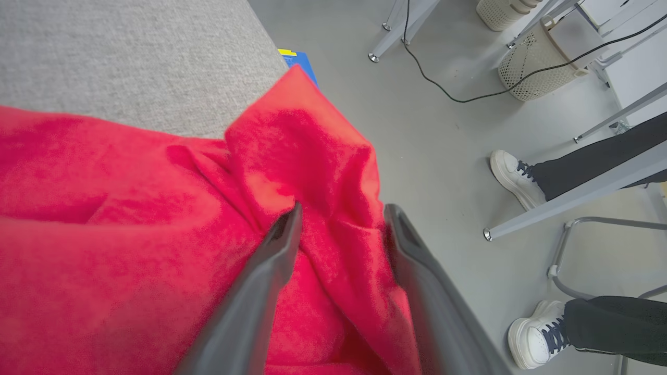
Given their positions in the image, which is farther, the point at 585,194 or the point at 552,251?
the point at 552,251

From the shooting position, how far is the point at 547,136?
49.91 inches

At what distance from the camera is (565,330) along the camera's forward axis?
30.04 inches

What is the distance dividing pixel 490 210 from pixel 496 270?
9.31 inches

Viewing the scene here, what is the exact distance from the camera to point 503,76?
1.304m

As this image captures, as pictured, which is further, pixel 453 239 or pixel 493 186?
pixel 493 186

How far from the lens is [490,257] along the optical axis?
843mm

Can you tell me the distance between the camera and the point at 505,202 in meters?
1.017

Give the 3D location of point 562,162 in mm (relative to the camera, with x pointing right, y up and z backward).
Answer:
(832, 84, -906)

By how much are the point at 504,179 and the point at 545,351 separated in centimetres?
59.8

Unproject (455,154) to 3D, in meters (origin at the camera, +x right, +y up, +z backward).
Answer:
(0.481, 0.124, -1.002)

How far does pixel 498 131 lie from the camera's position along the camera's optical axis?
1.188m

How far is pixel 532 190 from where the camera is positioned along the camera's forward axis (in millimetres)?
1002

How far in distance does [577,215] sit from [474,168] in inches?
25.50

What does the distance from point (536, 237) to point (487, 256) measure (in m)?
0.360

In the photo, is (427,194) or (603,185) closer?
(603,185)

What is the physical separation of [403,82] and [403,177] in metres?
0.445

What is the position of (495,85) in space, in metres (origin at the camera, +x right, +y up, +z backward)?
(0.836, 0.520, -1.301)

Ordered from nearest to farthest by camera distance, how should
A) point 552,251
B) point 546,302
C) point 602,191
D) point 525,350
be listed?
point 602,191, point 525,350, point 546,302, point 552,251

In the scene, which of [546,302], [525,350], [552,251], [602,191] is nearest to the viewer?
[602,191]

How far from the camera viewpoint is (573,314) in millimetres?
752

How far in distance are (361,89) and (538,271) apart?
37.26 inches

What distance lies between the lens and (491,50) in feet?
4.577
